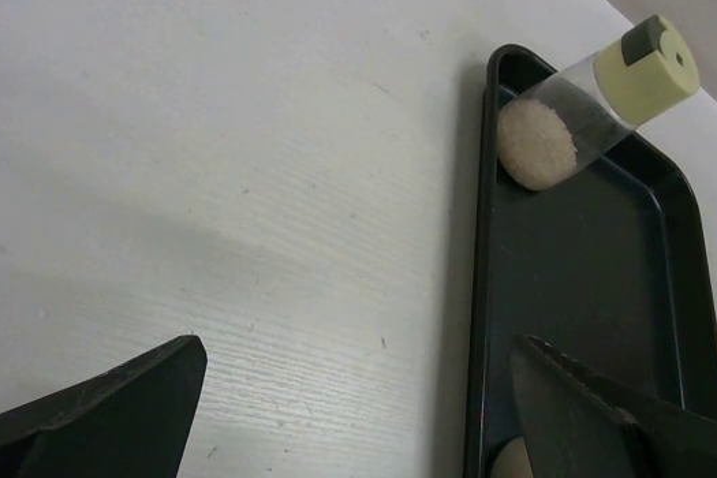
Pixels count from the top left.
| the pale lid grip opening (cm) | 5.4 |
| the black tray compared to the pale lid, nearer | pale lid |
